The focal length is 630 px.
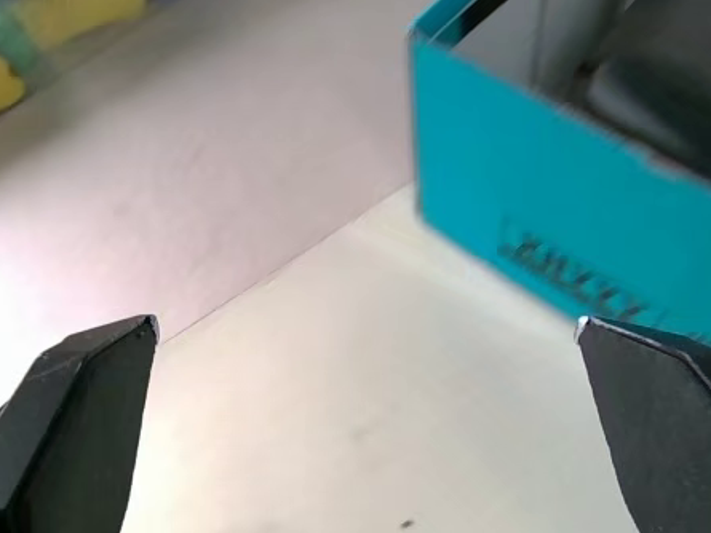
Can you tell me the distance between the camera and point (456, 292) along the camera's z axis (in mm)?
227

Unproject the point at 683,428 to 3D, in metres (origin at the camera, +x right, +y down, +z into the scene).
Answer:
(0.039, 0.020, 0.076)

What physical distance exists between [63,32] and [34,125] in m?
0.06

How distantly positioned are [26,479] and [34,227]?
0.23m

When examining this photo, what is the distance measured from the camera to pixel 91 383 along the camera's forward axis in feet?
0.24

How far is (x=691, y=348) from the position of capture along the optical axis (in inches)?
3.12

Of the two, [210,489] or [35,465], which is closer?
[35,465]

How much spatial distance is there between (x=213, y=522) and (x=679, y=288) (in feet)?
0.48

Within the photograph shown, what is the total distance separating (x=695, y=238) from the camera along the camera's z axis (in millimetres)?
157

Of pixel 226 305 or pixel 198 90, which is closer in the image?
pixel 226 305

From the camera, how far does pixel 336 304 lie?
0.737 ft

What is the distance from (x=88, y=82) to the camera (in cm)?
31.2

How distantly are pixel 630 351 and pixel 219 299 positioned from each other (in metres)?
0.16

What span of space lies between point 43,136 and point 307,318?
169 millimetres

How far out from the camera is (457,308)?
0.731ft

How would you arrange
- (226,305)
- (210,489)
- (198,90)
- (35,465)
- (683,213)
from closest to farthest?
1. (35,465)
2. (683,213)
3. (210,489)
4. (226,305)
5. (198,90)

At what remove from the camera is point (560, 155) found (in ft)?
0.56

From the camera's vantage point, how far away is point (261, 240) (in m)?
0.24

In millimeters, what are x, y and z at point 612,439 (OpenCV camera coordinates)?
(39, 26, 95)

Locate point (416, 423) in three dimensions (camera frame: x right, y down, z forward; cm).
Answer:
(1.9, 4.9, 19.6)

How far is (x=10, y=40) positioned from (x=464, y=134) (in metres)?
0.24

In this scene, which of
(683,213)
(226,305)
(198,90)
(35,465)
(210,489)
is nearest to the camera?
(35,465)

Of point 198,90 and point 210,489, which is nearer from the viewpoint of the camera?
point 210,489
